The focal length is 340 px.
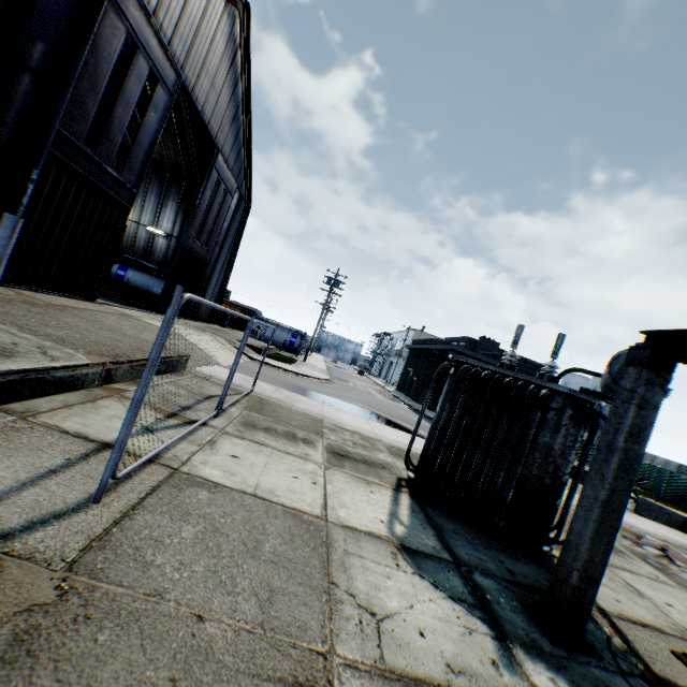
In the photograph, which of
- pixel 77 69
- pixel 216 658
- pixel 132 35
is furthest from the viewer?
pixel 132 35

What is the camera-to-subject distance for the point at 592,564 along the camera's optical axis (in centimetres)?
388

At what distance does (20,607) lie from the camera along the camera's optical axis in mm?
2117

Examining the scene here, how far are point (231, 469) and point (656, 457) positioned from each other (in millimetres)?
46254

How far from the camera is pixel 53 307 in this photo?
9.84 m

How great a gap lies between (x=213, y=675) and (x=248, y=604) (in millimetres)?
628

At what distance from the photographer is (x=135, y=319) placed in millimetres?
14148

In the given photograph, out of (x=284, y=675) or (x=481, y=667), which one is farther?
(x=481, y=667)

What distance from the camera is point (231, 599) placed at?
274 centimetres

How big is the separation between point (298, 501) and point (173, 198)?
3150 centimetres

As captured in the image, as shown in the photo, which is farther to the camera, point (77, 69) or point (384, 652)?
point (77, 69)

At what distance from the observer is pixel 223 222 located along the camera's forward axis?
2512cm

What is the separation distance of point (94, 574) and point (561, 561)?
478cm

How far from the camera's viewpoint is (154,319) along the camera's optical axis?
1680cm

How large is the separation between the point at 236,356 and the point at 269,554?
418 cm

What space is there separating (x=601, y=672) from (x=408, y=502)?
316 cm

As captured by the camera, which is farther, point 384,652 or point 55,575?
point 384,652

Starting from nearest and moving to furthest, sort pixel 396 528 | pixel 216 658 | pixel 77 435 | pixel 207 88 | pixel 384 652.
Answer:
pixel 216 658 < pixel 384 652 < pixel 77 435 < pixel 396 528 < pixel 207 88

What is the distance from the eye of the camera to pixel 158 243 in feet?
98.0

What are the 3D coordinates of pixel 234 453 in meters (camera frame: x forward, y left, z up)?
(5.62, 1.78, -1.80)

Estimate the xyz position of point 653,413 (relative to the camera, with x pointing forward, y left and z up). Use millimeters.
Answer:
(3934, -3546, -805)

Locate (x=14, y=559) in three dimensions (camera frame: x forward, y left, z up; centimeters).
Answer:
(241, 230, -152)

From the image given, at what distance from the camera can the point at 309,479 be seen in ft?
18.7
